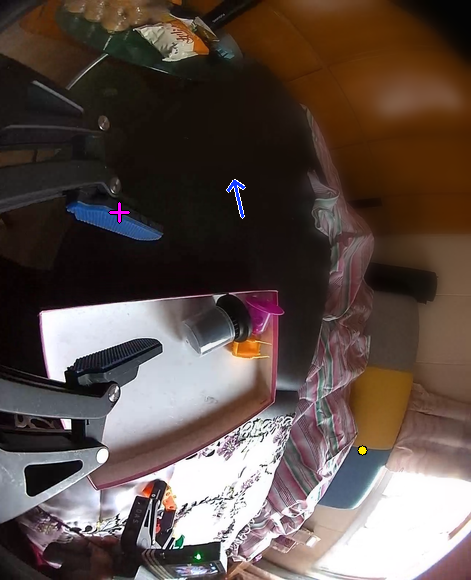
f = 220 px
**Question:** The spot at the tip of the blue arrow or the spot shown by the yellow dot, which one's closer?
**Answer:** The spot at the tip of the blue arrow.

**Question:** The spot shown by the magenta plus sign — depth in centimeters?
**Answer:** 8.0 centimeters.

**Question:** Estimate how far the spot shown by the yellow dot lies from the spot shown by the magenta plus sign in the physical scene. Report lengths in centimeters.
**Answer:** 115.9 centimeters.

